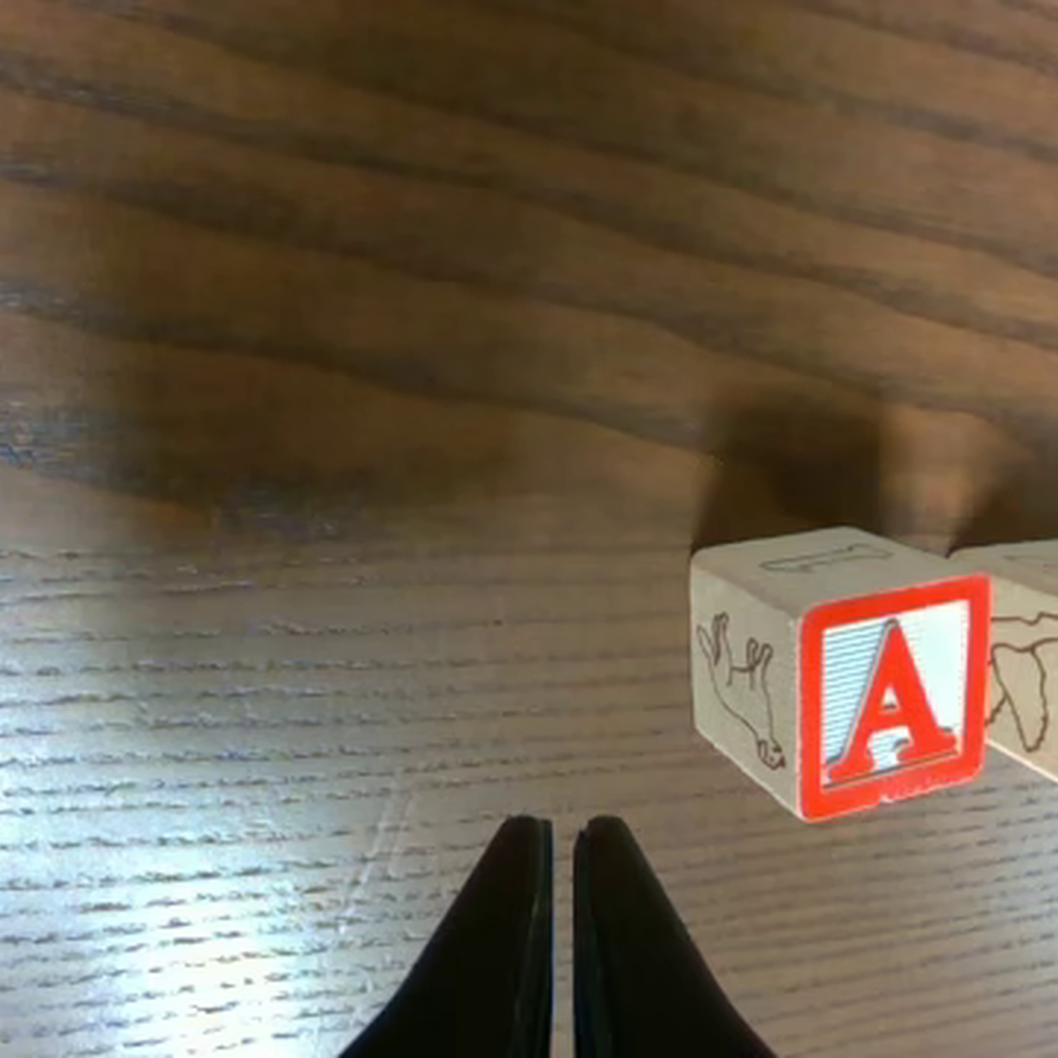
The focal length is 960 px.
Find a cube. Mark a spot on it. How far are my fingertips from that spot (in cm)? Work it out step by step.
Where the fingertips would meet: pixel (547, 867), depth: about 9.5 cm
Cube: pixel (839, 618), depth: about 11.8 cm
Forward = object depth - fingertip depth = 11.8 - 9.5 = 2.3 cm
Right of the fingertips: about 3.6 cm
Down from the fingertips: about -2.3 cm
Total distance = sqrt(forward^2 + right^2 + down^2) = sqrt(2.3^2 + 3.6^2 + (-2.3)^2) = 4.9 cm
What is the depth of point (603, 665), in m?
0.143
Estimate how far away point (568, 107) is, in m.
0.123
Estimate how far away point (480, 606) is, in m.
0.134
